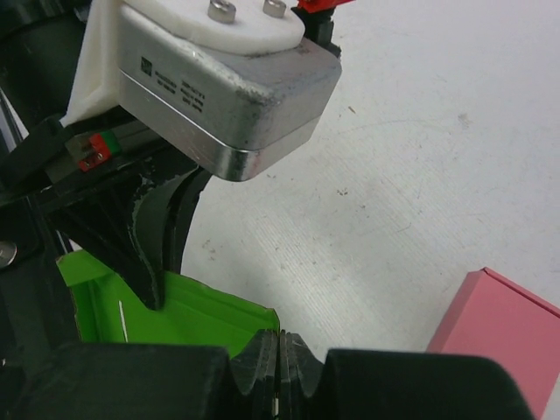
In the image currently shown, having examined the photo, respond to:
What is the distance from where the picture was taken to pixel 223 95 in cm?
7.0

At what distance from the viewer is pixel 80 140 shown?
108 mm

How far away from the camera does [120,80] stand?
86 mm

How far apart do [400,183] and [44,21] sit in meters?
0.306

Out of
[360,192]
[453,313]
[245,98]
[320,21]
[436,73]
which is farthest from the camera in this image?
[436,73]

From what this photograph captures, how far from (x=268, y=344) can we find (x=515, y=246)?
0.306 metres

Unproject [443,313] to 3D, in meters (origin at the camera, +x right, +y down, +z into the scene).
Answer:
(0.146, 0.093, 0.303)

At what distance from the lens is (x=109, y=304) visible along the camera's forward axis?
0.220 metres

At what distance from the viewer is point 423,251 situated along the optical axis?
32.1cm

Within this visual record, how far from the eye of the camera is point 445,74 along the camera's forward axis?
380 millimetres

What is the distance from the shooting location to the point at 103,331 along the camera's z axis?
0.225 metres

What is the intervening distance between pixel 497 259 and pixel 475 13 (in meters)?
0.294

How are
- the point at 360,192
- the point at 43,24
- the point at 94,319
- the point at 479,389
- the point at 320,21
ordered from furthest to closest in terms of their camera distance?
the point at 360,192
the point at 94,319
the point at 43,24
the point at 320,21
the point at 479,389

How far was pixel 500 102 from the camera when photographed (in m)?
0.366

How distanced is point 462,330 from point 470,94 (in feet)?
0.821

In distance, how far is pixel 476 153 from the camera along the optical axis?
34.9 centimetres

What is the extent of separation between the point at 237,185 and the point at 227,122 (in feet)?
0.915

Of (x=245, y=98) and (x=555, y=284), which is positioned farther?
(x=555, y=284)

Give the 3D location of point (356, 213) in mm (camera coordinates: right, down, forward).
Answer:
(76, 5, 335)

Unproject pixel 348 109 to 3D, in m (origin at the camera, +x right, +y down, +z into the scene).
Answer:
(0.076, -0.107, 0.372)

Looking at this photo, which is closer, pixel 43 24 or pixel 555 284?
pixel 43 24

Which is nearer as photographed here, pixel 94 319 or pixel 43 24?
pixel 43 24

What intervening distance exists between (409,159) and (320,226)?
115 mm
